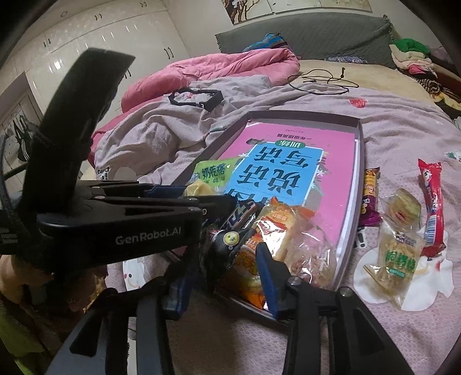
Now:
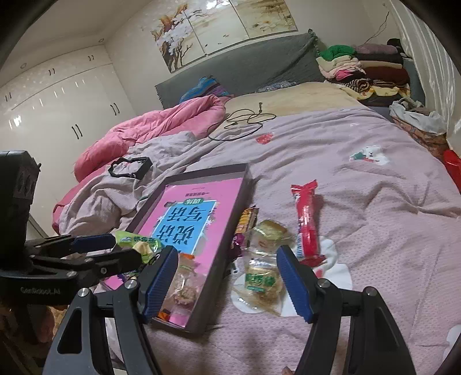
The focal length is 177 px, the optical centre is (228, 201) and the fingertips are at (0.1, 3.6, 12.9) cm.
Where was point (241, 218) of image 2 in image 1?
[367, 178]
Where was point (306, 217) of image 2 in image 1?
[439, 199]
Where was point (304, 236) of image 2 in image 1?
[438, 220]
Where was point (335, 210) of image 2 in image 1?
[446, 201]
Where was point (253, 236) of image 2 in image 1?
[380, 205]
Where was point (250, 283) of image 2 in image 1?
[392, 264]
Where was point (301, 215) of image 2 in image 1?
[434, 195]
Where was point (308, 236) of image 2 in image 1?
[441, 220]
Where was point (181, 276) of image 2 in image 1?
[308, 239]
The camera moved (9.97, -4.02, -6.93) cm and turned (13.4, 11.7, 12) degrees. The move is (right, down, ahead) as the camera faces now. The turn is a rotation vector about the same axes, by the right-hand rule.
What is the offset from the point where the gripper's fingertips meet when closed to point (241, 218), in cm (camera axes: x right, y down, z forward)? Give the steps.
In image 1: (367, 178)
Lens distortion: too large to triangulate
Estimated depth ≈ 25.9 cm
Right of the camera = (x − centre x) × depth ÷ focal length = (241 − 228) × 25.9 ÷ 177 = 1.9 cm
Down from the camera = (y − centre y) × depth ÷ focal length = (218 − 201) × 25.9 ÷ 177 = 2.5 cm
From the fingertips = (right, down, depth) − fingertips = (1.9, 2.5, 25.9) − (0.1, 3.6, 12.9) = (1.8, -1.1, 13.0) cm
Would closing now pinch that exact spot? no
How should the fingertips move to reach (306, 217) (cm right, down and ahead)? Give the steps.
In image 1: (439, 199)
Lens distortion: too large to triangulate
Estimated depth ≈ 19.1 cm
Right of the camera ≈ 9.2 cm
Down from the camera ≈ 1.8 cm
From the fingertips = (right, down, depth) − fingertips = (9.2, 1.8, 19.1) − (0.1, 3.6, 12.9) = (9.1, -1.8, 6.2) cm
Would closing now pinch that exact spot? no
